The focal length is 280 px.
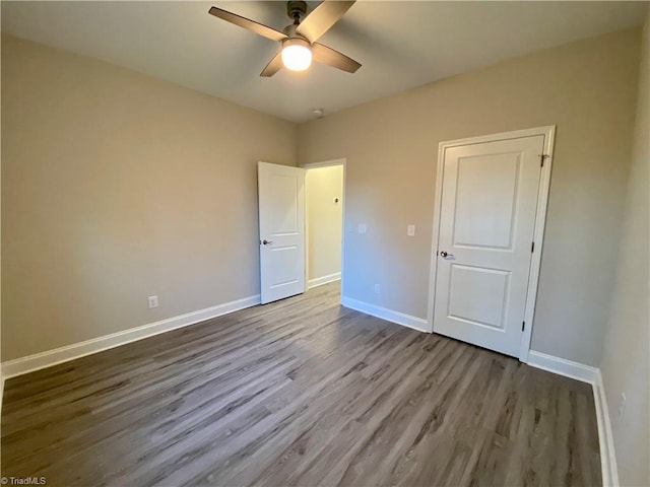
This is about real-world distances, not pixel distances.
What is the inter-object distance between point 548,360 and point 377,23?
3.05 metres

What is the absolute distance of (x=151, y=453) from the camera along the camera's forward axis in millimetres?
1565

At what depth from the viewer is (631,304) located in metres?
1.53

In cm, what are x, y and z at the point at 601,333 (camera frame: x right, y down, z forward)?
(216, 70, 215)

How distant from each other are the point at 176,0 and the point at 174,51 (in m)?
0.65

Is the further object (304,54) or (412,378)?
(412,378)

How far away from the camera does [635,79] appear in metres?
1.93

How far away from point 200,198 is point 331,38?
84.4 inches

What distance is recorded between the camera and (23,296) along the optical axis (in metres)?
2.24

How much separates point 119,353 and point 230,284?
1.33 metres

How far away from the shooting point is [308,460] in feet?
5.01

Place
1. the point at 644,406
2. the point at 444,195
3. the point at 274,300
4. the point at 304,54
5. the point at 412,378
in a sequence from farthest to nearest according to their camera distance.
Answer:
the point at 274,300, the point at 444,195, the point at 412,378, the point at 304,54, the point at 644,406

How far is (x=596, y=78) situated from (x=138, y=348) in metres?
4.51

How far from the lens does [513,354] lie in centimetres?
257

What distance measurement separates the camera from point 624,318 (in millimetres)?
1647

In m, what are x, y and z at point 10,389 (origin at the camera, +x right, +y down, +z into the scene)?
(-2.37, 1.10, 2.07)

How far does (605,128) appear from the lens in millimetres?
2035

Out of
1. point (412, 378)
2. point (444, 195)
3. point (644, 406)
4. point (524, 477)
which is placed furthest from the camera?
point (444, 195)

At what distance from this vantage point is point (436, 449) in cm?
160

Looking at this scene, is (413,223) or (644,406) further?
(413,223)

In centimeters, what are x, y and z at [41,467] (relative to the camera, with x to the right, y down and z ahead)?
(-152, 120, 147)

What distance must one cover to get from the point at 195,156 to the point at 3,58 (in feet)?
4.85

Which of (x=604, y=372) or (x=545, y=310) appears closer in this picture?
(x=604, y=372)
